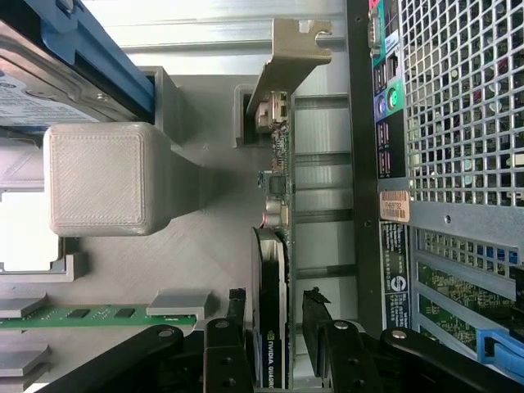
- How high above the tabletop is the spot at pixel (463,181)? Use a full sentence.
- Measured up from the tabletop, the spot at pixel (463,181) is at 0.101 m.
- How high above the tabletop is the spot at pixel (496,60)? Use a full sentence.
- Measured up from the tabletop, the spot at pixel (496,60) is at 0.120 m.
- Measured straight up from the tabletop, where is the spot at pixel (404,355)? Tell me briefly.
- The spot at pixel (404,355) is 0.135 m above the tabletop.
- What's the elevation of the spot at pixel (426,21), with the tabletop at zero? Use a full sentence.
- Relative to the tabletop, the height of the spot at pixel (426,21) is 0.081 m.
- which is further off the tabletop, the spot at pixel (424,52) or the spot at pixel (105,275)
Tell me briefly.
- The one that's higher is the spot at pixel (424,52).
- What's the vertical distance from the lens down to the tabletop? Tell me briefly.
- The lens's height over the tabletop is 0.224 m.
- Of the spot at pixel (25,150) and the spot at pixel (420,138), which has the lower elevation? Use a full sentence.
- Of the spot at pixel (25,150) and the spot at pixel (420,138), the spot at pixel (25,150) is lower.
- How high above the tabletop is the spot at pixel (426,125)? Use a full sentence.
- Measured up from the tabletop, the spot at pixel (426,125) is at 0.076 m.
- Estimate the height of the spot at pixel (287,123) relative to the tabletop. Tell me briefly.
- The spot at pixel (287,123) is 0.081 m above the tabletop.
